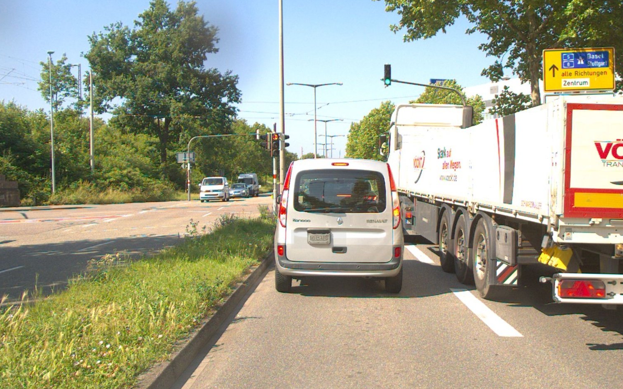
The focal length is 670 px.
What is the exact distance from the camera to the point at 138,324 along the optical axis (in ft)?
19.0

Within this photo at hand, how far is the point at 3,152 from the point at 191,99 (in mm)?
32262

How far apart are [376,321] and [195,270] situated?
2.44 meters

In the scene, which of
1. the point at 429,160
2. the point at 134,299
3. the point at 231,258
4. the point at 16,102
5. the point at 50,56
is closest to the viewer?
the point at 134,299

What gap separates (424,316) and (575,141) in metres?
2.96

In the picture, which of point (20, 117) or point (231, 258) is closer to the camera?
point (231, 258)

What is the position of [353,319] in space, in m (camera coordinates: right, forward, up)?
(0.47, 7.50, -1.33)

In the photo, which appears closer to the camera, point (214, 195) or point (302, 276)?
point (302, 276)

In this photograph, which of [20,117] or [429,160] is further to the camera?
[20,117]

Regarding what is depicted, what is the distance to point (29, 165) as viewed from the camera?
48.8 metres

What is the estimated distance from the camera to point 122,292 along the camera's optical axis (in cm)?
724

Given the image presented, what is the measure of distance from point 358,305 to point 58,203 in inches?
1701

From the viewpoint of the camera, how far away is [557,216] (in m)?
5.92

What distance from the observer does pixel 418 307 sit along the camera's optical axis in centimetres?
817

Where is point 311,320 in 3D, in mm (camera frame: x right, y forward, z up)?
(4, 8687, -1555)

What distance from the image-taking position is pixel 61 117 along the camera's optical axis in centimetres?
5932

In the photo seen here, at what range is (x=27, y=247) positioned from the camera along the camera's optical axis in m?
18.1

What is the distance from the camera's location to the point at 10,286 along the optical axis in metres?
10.6

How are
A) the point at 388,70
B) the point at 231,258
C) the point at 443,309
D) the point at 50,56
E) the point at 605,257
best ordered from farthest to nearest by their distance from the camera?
the point at 50,56
the point at 388,70
the point at 231,258
the point at 605,257
the point at 443,309

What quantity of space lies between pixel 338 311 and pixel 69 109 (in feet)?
185

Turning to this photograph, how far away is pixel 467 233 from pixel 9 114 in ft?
153

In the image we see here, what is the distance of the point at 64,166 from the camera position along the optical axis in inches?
1977

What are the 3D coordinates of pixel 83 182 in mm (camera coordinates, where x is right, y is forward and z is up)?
(-17198, 51220, 840)
